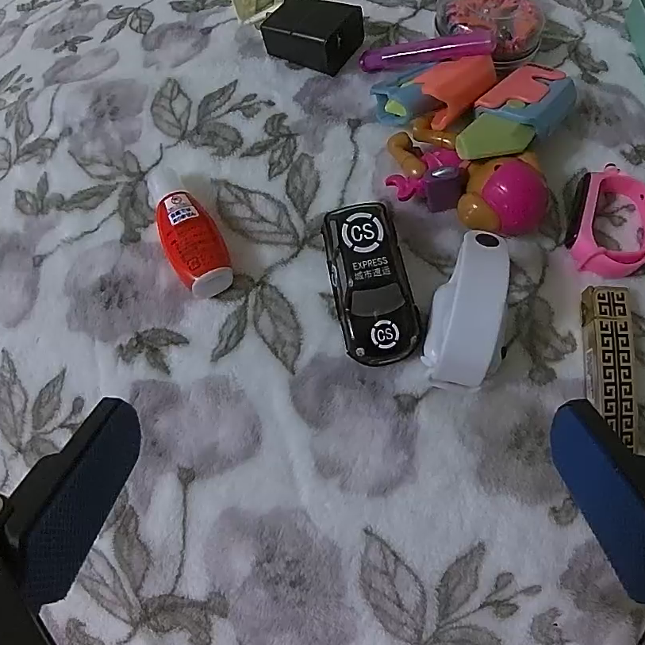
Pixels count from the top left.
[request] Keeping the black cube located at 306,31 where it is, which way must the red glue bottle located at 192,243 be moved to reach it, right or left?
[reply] right
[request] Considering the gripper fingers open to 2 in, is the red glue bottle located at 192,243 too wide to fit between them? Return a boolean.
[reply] false
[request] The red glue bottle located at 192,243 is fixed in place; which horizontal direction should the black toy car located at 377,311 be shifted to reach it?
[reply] left
